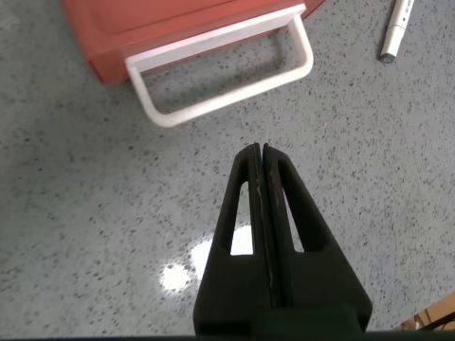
I'm wondering whether the white handle is less wide than 10 centimeters. Yes or no?
Yes.
Estimate the actual length of the white handle. [centimeters] Leave out the unit.
14.7
How far does the white handle lie from the point of view of this shot (centimeters)? Leave out the unit.
22.1
